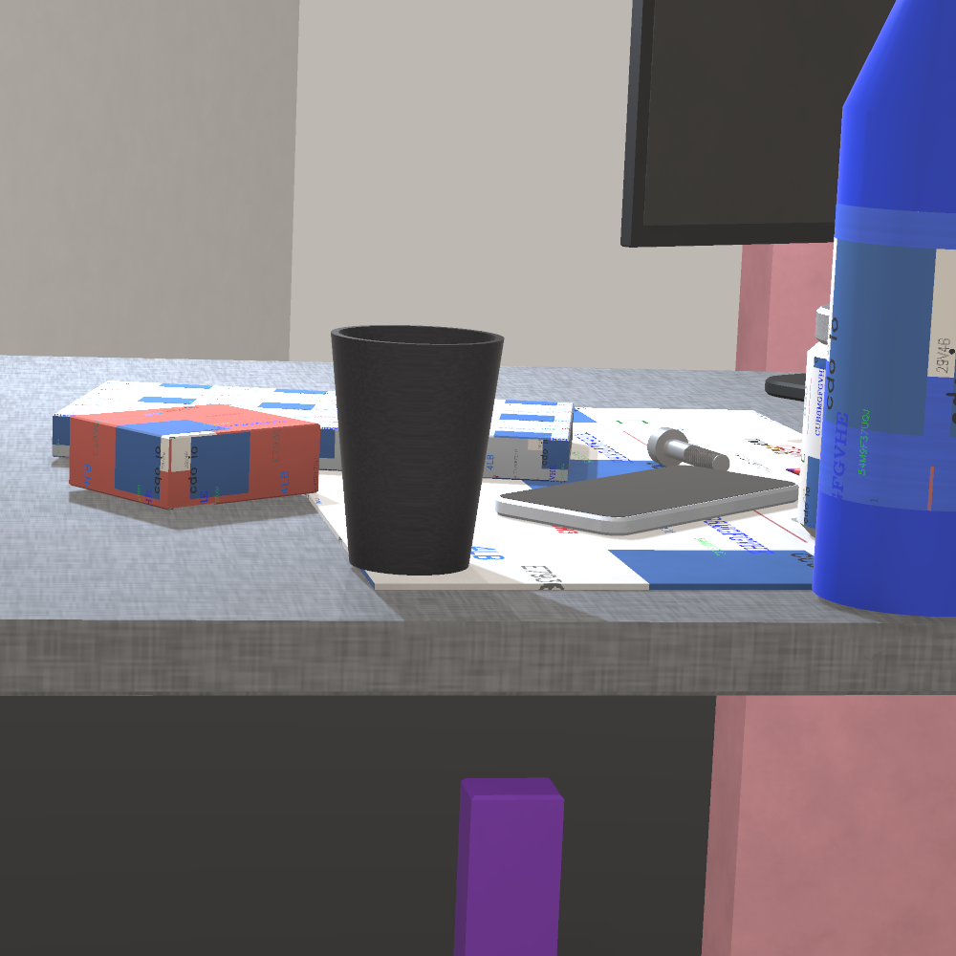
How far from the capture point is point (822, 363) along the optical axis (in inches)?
42.60

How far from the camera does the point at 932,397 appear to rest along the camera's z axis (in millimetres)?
940

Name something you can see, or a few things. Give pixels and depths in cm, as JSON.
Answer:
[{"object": "bolt", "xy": [679, 451], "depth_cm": 126.3}, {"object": "box", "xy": [193, 455], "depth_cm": 111.1}]

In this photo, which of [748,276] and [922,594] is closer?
[922,594]

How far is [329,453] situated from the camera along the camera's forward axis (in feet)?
4.02

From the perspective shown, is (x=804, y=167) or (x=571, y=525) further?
(x=804, y=167)

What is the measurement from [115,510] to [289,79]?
16.661 ft

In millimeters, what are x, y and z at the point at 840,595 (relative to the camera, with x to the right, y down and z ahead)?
(137, 44, 968)

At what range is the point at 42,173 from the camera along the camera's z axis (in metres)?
5.06

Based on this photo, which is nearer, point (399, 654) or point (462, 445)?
point (399, 654)

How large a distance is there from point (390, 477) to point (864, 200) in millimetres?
207

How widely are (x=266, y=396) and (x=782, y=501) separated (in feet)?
0.96

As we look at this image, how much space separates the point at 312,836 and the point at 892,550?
2.35 m

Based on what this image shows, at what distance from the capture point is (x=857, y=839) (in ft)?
8.36

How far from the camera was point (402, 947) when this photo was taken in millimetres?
2843

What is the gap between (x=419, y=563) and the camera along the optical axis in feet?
3.24

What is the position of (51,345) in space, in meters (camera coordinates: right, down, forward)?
(-0.861, -0.267, 5.153)

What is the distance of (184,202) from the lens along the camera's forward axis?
564.3 cm
